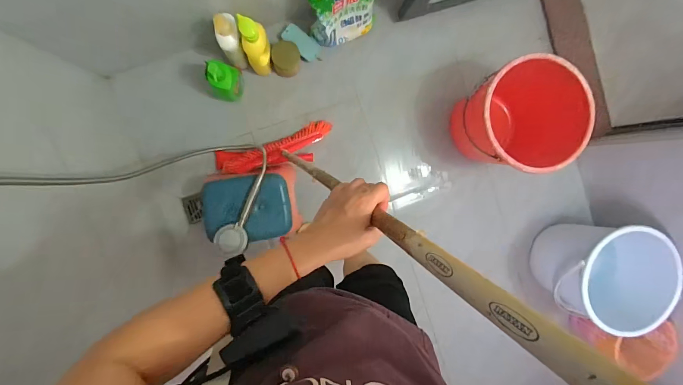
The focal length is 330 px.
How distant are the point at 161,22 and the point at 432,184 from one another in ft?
3.616

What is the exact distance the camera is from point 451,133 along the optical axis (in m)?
1.324

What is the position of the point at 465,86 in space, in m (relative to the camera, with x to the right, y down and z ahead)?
(0.489, -0.417, 1.300)

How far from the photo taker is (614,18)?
1.304m

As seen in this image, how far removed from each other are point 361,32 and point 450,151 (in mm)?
574

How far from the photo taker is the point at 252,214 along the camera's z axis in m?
1.001

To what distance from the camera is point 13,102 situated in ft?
2.130

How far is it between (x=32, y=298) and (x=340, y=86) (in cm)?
100.5

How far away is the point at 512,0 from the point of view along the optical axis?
3.977 feet

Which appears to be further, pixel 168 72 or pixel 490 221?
pixel 490 221

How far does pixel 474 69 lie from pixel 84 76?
1292 millimetres

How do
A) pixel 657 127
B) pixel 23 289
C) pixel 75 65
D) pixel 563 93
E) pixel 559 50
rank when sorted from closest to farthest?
pixel 23 289, pixel 75 65, pixel 563 93, pixel 657 127, pixel 559 50

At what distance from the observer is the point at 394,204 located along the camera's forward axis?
4.598 ft

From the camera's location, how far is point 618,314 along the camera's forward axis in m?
1.331

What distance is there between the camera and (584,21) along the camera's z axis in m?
1.322

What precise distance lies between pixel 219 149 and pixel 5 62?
538 millimetres

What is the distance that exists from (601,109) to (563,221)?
0.472 meters

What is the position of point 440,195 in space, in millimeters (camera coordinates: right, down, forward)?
(417, 12, 1380)

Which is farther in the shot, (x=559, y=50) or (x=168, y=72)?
(x=559, y=50)

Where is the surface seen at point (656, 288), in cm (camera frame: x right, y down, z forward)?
(112.8, 34.2, 117.6)

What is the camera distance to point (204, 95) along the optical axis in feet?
3.814

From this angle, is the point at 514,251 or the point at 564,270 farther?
the point at 514,251

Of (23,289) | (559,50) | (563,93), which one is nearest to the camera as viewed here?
(23,289)
